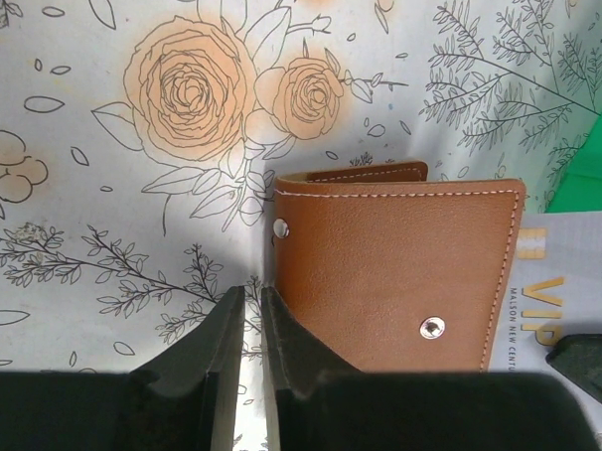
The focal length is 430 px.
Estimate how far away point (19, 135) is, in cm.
10.3
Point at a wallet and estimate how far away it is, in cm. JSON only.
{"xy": [394, 242], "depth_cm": 13.5}
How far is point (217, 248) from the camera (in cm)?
14.1
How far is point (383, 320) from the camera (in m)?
0.15
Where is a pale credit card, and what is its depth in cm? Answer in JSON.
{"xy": [564, 299], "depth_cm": 14.4}
